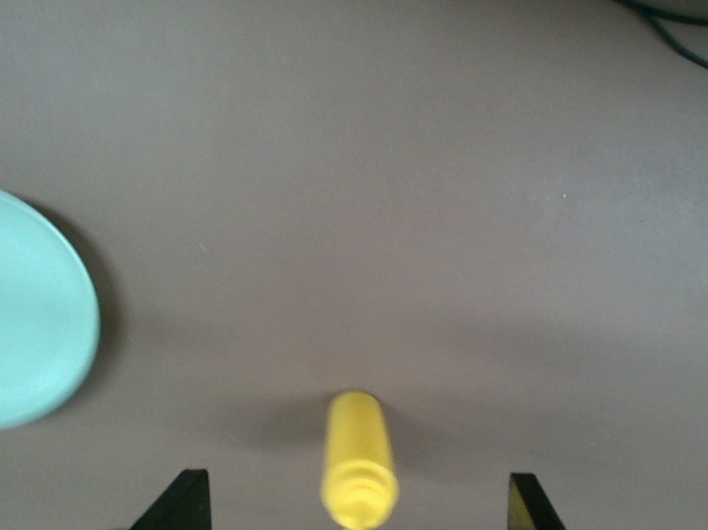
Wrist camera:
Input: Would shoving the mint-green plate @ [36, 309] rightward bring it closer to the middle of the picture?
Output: yes
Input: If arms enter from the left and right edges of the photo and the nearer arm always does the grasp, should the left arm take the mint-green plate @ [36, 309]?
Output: yes
